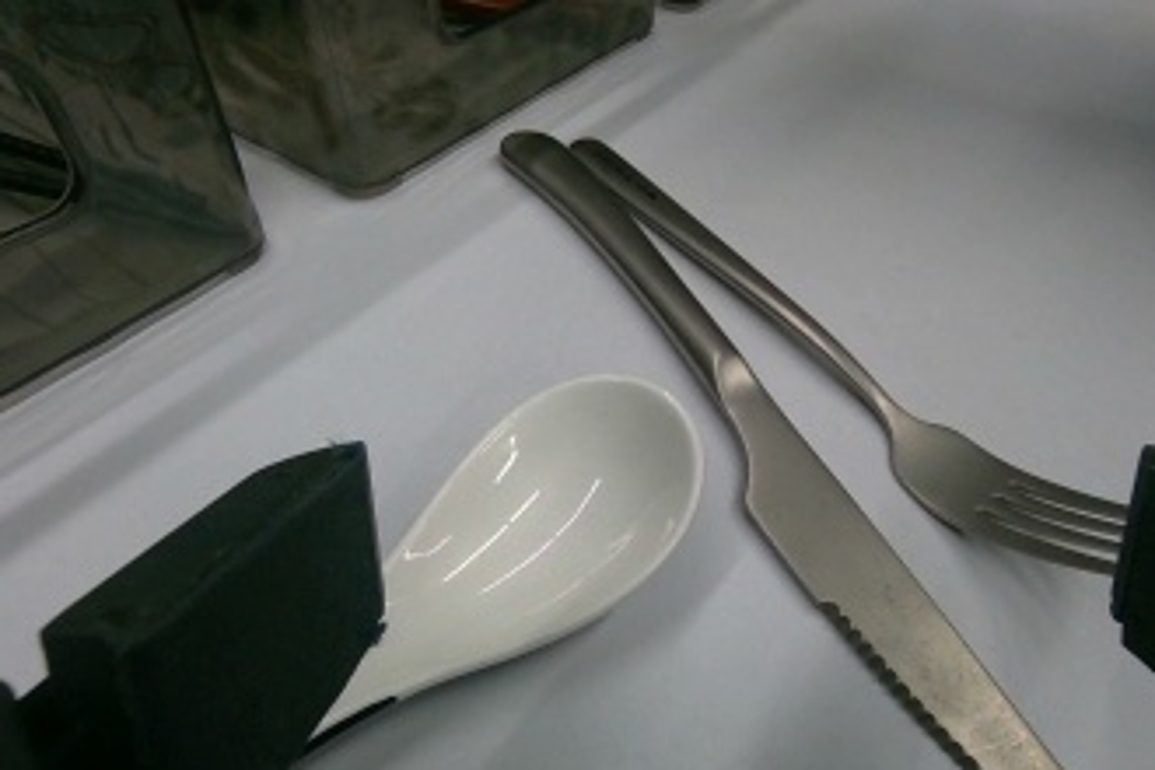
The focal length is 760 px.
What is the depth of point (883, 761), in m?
0.127
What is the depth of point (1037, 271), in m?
0.220
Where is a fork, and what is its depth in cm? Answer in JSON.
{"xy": [995, 502], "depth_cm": 15.9}
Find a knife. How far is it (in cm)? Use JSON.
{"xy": [852, 572], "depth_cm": 14.6}
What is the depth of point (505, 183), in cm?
21.7
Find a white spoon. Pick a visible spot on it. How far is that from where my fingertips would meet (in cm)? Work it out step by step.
Where the fingertips would meet: pixel (744, 470), depth ≈ 11.4 cm
White spoon: pixel (551, 523), depth ≈ 13.7 cm
Ahead = object depth - fingertip depth = 13.7 - 11.4 = 2.3 cm
Right of the fingertips ≈ -3.3 cm
Down from the fingertips ≈ 1.1 cm
Straight-line distance = sqrt(ahead^2 + right^2 + down^2) = sqrt(2.3^2 + (-3.3)^2 + 1.1^2) = 4.2 cm
